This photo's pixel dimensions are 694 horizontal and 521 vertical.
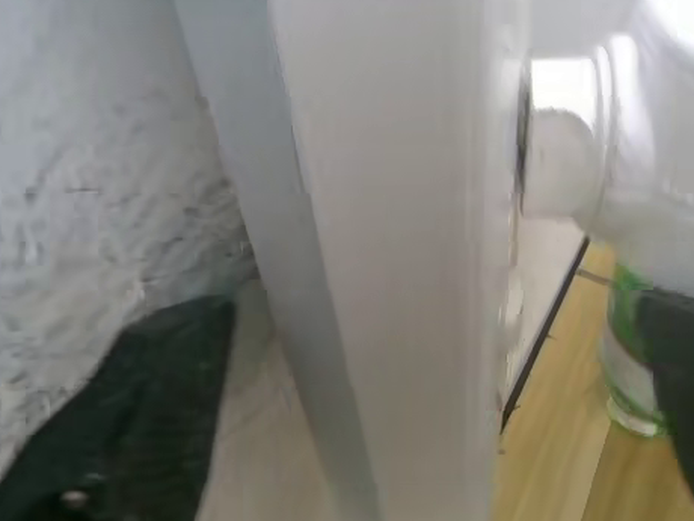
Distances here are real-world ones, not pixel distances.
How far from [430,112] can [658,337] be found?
0.05m

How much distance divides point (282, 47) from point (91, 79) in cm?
2.3

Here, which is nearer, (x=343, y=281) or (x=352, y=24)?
(x=352, y=24)

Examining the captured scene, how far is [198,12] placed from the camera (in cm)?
7.0

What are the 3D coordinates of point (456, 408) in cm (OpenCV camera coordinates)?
(1.8, 2.4, 9.8)

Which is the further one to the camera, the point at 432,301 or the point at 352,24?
the point at 432,301

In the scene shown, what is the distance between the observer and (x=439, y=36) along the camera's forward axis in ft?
0.21

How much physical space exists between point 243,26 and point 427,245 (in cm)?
3.4

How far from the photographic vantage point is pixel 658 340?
8.6 cm

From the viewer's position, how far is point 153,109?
0.259 ft

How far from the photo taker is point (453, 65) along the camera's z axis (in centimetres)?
6.7

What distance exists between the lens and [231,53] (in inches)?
2.80

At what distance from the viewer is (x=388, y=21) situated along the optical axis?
62mm

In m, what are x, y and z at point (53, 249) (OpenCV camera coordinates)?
(-0.036, -0.001, 0.076)

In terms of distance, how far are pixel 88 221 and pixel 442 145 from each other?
0.04 meters

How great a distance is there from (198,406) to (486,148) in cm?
4.9

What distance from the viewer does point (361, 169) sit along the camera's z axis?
7.3 centimetres

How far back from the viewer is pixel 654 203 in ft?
0.28

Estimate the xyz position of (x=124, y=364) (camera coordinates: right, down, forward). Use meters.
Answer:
(-0.026, 0.012, 0.071)

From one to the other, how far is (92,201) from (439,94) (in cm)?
4.5
